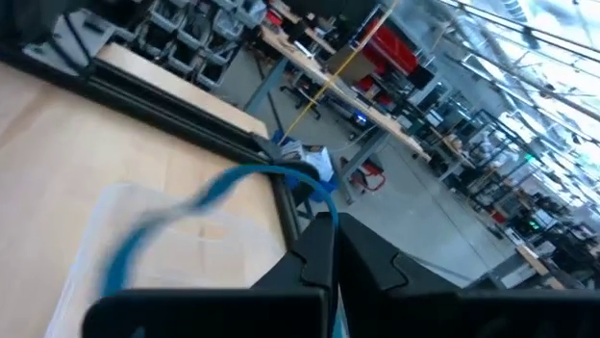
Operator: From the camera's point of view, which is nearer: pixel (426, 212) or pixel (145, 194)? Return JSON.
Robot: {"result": "pixel (145, 194)"}
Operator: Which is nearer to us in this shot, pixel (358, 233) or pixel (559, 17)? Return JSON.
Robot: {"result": "pixel (358, 233)"}
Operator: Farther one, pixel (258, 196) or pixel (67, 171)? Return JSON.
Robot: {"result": "pixel (258, 196)"}
